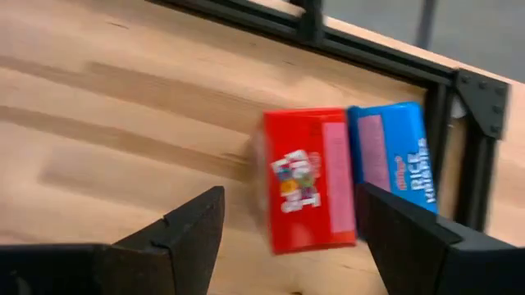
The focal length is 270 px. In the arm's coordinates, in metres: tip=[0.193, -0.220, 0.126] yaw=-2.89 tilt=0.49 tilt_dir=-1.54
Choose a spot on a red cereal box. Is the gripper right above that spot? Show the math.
Red cereal box: pixel (311, 179)
Going straight down, the gripper lands at: (285, 191)
Gap right in the image ≈ 0.013 m
Gap up in the image ≈ 0.005 m
Image right, in the arm's axes = (cos(yaw), sin(yaw)) = (cos(-2.89), sin(-2.89)) = (-0.969, -0.249)
Image up, in the arm's axes = (-sin(yaw), cos(yaw)) = (0.249, -0.969)
Move = gap right × image right + gap up × image up = 0.013 × (-0.969, -0.249) + 0.005 × (0.249, -0.969) = (-0.011, -0.008) m
Goal = tip + move = (0.193, -0.220) + (-0.011, -0.008) = (0.182, -0.228) m
Distance to move = √((-0.011)² + (-0.008)²) = 0.014 m
Lined up (within 0.02 m)? 0.014 < 0.02, so yes
